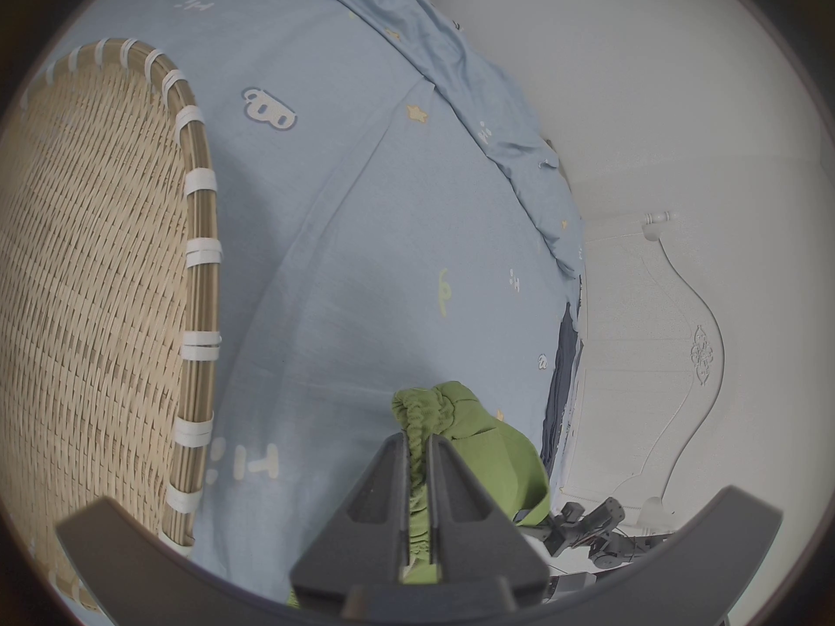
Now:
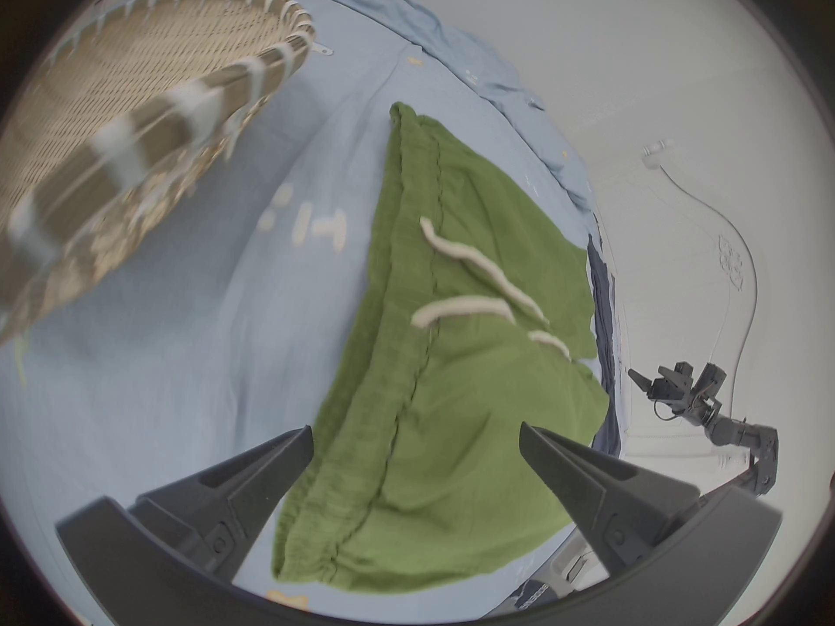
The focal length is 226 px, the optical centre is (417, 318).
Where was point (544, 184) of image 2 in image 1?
[531, 267]
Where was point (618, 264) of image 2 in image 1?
[591, 330]
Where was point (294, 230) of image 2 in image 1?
[234, 469]
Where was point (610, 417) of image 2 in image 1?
[542, 487]
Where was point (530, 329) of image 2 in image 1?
hidden
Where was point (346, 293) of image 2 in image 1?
[283, 503]
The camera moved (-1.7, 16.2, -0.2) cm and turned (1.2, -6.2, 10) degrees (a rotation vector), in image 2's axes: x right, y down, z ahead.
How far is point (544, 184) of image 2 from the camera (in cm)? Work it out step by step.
Match in image 1: (531, 267)
Lens distortion: too large to triangulate
Depth by eye ≈ 43.9 cm
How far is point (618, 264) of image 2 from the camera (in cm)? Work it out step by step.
Match in image 1: (591, 330)
Lens distortion: too large to triangulate
Depth by eye ≈ 77.8 cm
